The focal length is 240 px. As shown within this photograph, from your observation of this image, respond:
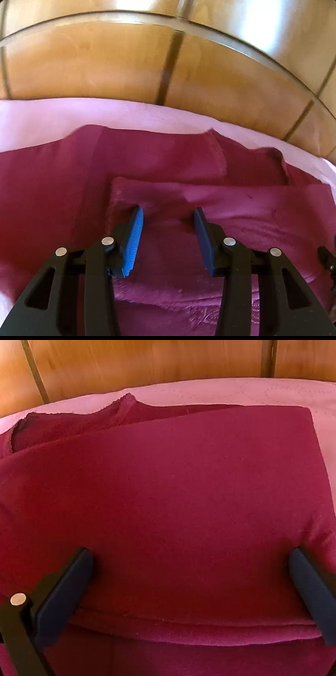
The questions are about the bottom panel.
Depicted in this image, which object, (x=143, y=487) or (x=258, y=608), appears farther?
(x=143, y=487)

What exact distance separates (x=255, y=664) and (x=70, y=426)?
9.80 inches

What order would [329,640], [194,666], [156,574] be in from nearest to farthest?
[329,640] < [194,666] < [156,574]

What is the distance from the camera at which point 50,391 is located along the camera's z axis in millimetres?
344

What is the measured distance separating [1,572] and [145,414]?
178 millimetres

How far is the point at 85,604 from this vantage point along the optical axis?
0.11m

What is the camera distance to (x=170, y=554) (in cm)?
12.2

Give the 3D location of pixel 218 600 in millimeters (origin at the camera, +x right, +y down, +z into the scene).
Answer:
(23, 44, 104)

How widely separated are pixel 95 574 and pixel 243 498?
9.2cm

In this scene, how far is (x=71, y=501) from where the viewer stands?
0.15 meters

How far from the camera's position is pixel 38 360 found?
0.971 feet

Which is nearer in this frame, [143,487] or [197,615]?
[197,615]

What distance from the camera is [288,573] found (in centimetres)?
10.6

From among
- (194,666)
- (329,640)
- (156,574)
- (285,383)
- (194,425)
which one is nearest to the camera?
(329,640)

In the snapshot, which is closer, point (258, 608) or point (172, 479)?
point (258, 608)

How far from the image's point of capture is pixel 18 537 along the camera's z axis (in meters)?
0.14

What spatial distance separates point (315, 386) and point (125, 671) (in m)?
0.39

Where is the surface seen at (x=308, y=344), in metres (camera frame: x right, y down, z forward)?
(0.217, -0.256, 0.261)

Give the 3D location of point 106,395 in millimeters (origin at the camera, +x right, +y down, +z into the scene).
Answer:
(-95, -164, 316)

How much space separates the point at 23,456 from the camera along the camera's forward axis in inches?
6.83

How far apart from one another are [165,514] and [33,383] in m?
0.38

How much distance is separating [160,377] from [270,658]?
0.37 metres

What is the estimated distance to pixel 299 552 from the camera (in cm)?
9.5
